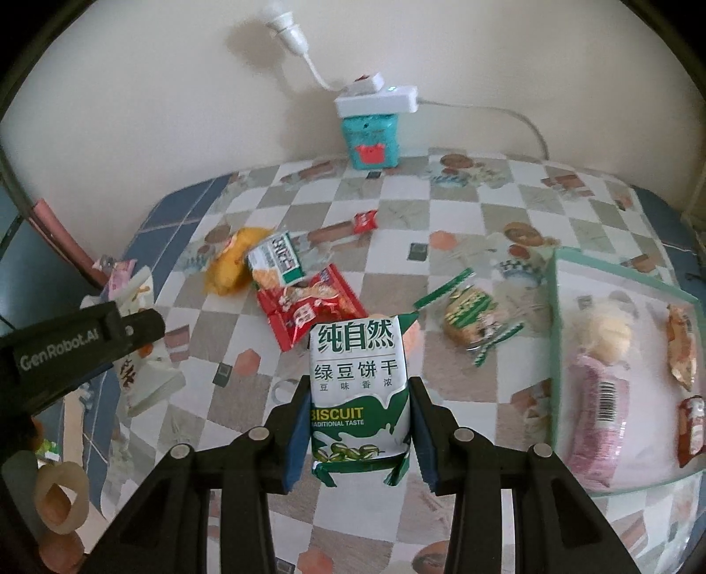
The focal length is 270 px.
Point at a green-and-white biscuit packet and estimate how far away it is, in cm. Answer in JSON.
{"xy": [358, 369], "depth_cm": 10.5}
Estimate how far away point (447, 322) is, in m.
0.215
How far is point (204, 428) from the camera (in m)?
0.223
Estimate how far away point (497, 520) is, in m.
0.042
